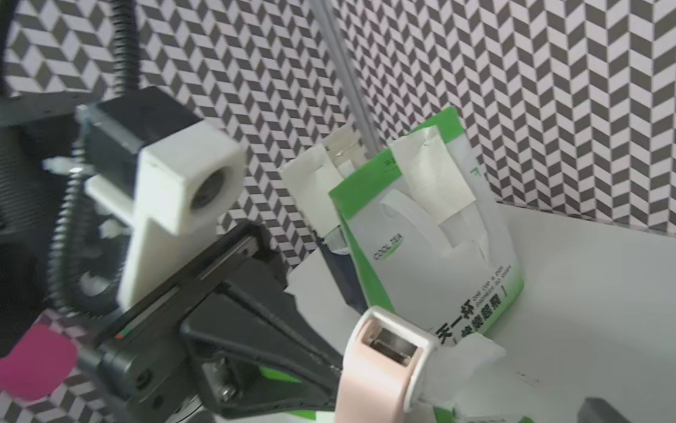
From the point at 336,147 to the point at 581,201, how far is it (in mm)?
389

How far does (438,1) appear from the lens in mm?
578

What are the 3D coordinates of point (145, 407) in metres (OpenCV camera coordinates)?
(-0.084, 0.081, 0.183)

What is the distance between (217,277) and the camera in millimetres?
197

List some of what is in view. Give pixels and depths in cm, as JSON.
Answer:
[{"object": "stapler", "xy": [374, 398], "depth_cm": 13.5}]

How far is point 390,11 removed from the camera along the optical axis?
2.163ft

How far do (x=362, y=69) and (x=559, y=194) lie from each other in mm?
442

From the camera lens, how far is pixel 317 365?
0.176 m

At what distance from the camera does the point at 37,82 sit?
0.572m

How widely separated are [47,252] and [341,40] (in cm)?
69.6

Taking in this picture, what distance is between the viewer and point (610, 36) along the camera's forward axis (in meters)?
0.431

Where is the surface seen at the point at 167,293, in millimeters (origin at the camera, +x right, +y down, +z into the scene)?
(-77, 35, 187)

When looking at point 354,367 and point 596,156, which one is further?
point 596,156

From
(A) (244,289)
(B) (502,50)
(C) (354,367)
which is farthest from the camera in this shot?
(B) (502,50)

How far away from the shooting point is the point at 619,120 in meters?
0.474

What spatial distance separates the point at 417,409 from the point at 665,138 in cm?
50.3

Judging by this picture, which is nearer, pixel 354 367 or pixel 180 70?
pixel 354 367

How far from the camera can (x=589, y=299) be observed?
486 millimetres
